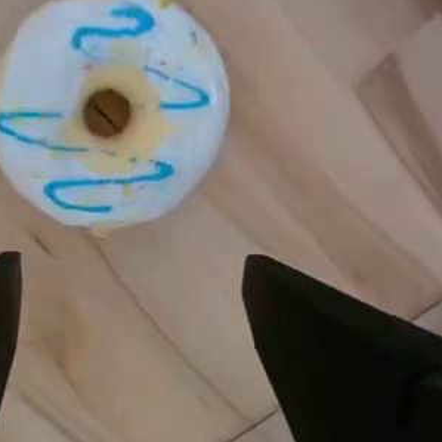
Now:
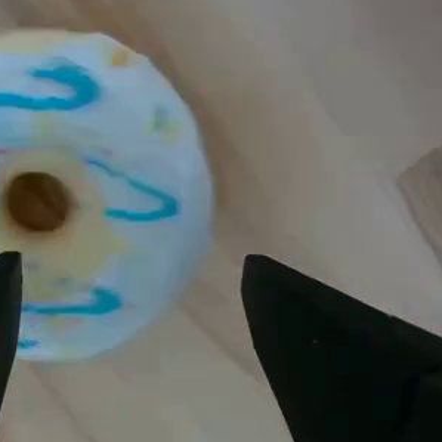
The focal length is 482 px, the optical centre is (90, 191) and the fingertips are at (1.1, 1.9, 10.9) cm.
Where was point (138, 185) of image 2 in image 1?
[183, 84]
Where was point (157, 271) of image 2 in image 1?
[197, 145]
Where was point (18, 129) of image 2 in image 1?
[101, 51]
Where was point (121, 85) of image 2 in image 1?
[169, 17]
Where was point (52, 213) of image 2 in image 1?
[113, 127]
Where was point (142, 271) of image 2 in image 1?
[187, 145]
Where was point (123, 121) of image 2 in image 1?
[171, 41]
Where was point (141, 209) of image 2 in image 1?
[185, 100]
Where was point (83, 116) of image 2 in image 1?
[145, 39]
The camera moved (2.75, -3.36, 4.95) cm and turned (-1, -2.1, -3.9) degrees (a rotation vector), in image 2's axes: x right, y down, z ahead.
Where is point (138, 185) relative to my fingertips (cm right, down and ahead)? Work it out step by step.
Match in image 1: (183, 84)
Lens distortion: small
Corrected for the turn = (183, 84) rotated by (1, 2.1, 3.9) degrees = (209, 82)
Parallax in y = 82 - 185 = -103 px
Pixels from centre = 82 - 191 = -109 px
Depth = (focal length * move down - pixels from centre * move ahead) / parallax = (482 * (-3.36) - (-109) * 4.95) / (-103) = (-1619.52 - (-539.55)) / (-103) = -1079.97 / (-103) = 10.5 cm
Right of the camera = (x - centre x) * depth / focal length = (138 - 90) * 10.5 / 482 = 1.0 cm
Down from the camera = (y - centre y) * depth / focal length = (185 - 191) * 10.5 / 482 = -0.1 cm
From the fingertips = (right, down, depth) - fingertips = (1.0, -0.1, 10.5) - (1.1, 1.9, 10.9) = (-0.1, -2.0, -0.4) cm
Would closing now pinch that exact spot? no
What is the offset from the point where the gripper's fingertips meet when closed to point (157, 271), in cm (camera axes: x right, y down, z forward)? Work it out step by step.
Match in image 1: (197, 145)
Lens distortion: small
Corrected for the turn = (197, 145) rotated by (1, 2.1, 3.9) degrees = (219, 144)
Parallax in y = 144 - 271 = -127 px
Pixels from centre = 144 - 191 = -47 px
Depth = (focal length * move down - pixels from centre * move ahead) / parallax = (482 * (-3.36) - (-47) * 4.95) / (-127) = (-1619.52 - (-232.65)) / (-127) = -1386.87 / (-127) = 10.9 cm
Right of the camera = (x - centre x) * depth / focal length = (157 - 90) * 10.9 / 482 = 1.5 cm
Down from the camera = (y - centre y) * depth / focal length = (271 - 191) * 10.9 / 482 = 1.8 cm
From the fingertips = (right, down, depth) - fingertips = (1.5, 1.8, 10.9) - (1.1, 1.9, 10.9) = (0.4, -0.1, 0.0) cm
Would closing now pinch that exact spot? yes
